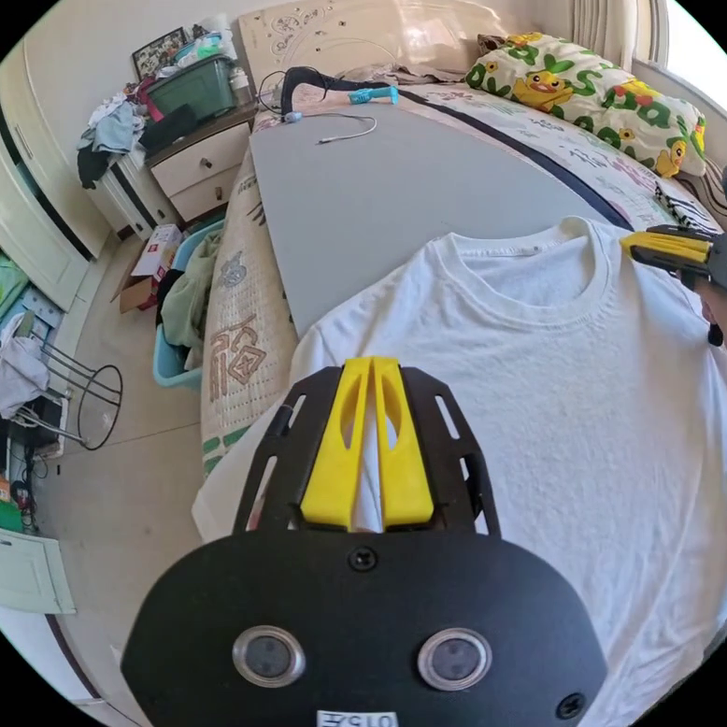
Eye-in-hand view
farther from lens, pixel (548,264) or pixel (199,356): pixel (199,356)
camera-nearest of pixel (410,465) and pixel (377,307): pixel (410,465)
pixel (559,264) depth (from camera): 22.9 cm
pixel (276,390) camera depth: 23.0 cm
pixel (372,212) depth: 30.9 cm
